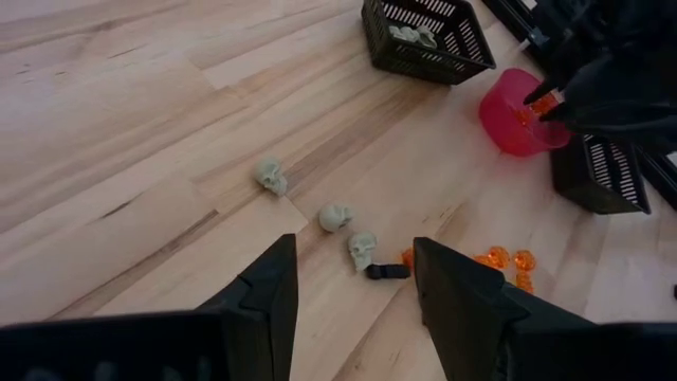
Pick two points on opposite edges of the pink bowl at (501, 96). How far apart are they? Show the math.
Actual span ≈ 10.3 cm
Edges: (497, 80), (539, 151)
Span in the image = sqrt((539 - 497)^2 + (151 - 80)^2) = 82 px
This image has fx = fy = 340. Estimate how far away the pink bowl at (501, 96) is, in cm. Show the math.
Distance = focal length * actual span / span in the image = 340 * 10.3 / 82 = 42.7 cm
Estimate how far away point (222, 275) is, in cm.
23.8
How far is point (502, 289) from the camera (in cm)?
7.2
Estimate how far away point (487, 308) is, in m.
0.07
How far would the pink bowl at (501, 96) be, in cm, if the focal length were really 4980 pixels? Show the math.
Distance = focal length * actual span / span in the image = 4980 * 10.3 / 82 = 625.5 cm
